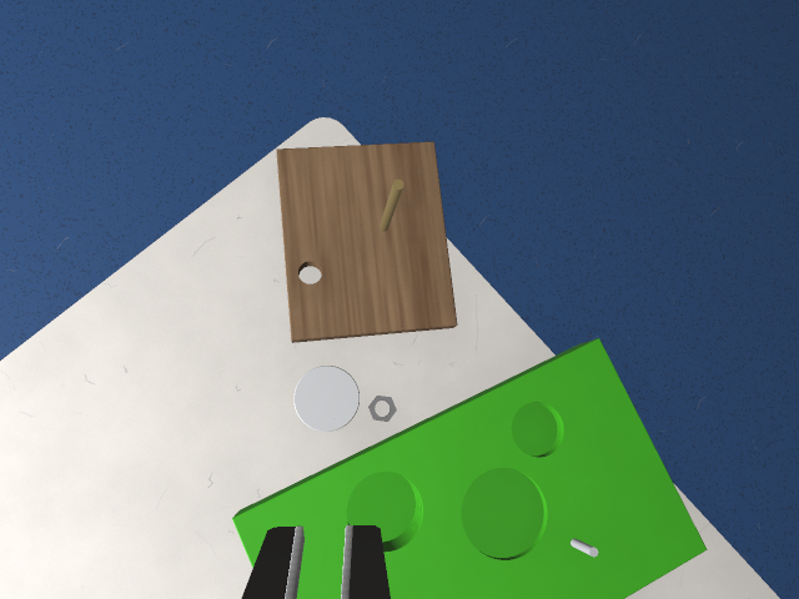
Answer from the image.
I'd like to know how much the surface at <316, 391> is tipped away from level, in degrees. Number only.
0
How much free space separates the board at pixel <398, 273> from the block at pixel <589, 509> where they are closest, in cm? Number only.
4
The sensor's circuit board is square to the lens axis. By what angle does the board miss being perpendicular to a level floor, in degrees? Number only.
77
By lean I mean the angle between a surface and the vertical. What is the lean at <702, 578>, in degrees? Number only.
90
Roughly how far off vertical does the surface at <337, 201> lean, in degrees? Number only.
90
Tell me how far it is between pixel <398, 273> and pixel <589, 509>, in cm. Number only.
15
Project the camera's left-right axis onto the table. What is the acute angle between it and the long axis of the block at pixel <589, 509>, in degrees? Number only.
25
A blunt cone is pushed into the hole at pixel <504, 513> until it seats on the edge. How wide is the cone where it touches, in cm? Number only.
4
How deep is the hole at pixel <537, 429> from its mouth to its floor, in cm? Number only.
1
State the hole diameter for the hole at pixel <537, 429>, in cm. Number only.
3
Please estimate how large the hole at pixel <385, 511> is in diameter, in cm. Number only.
4
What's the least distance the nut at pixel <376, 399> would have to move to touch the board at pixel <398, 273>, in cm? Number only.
3
